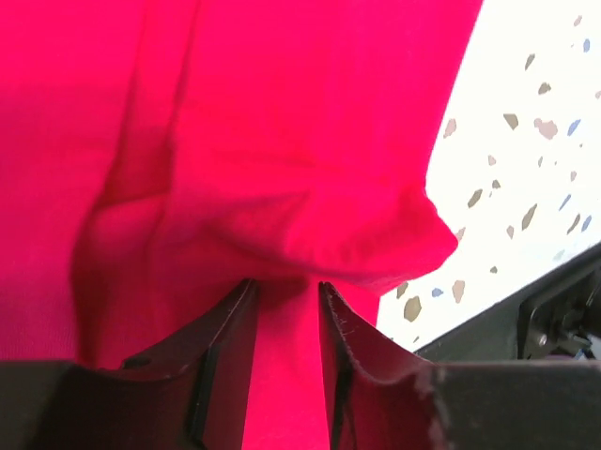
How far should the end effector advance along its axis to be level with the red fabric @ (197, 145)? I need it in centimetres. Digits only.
2.0

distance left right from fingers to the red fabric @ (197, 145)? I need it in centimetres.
left: 2.7

